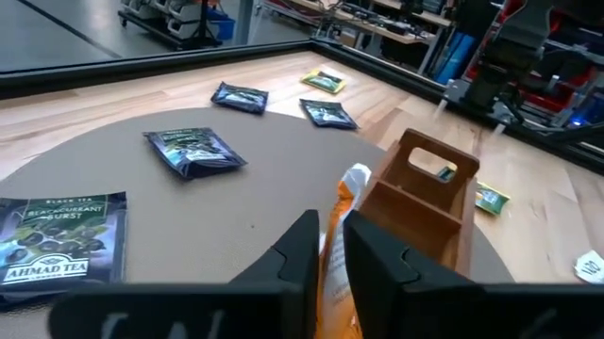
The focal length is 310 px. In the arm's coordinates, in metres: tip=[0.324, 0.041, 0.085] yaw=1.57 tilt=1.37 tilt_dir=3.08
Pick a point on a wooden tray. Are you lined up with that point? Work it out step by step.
Wooden tray: at (420, 205)
Where the gripper would land if lowered vertically: below the image
Gap right in the image ≈ 0.085 m
Gap up in the image ≈ 0.086 m
Image right, in the arm's axes = (cos(yaw), sin(yaw)) = (cos(1.57), sin(1.57)) = (0.001, 1.000)
Image up, in the arm's axes = (-sin(yaw), cos(yaw)) = (-1.000, 0.001)
Move = gap right * image right + gap up * image up = 0.085 * (0.001, 1.000) + 0.086 * (-1.000, 0.001) = (-0.086, 0.085) m
New position = tip + move = (0.324, 0.041) + (-0.086, 0.085) = (0.238, 0.126) m
Distance to move = sqrt((-0.086)^2 + 0.085^2) = 0.121 m
Lined up (within 0.02 m)? 0.121 >= 0.02, so no
